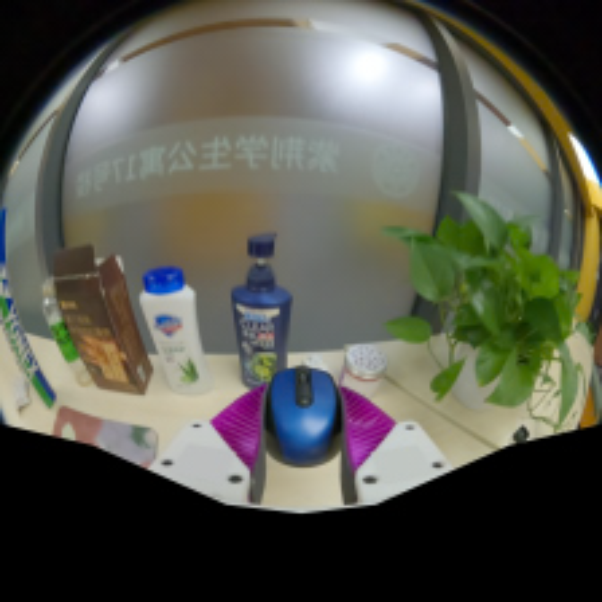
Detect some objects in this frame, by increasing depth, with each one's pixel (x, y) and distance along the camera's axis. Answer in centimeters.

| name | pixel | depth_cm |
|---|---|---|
| white bottle | [167, 305] | 25.4 |
| dark blue pump bottle | [262, 307] | 28.2 |
| small round container | [364, 366] | 33.2 |

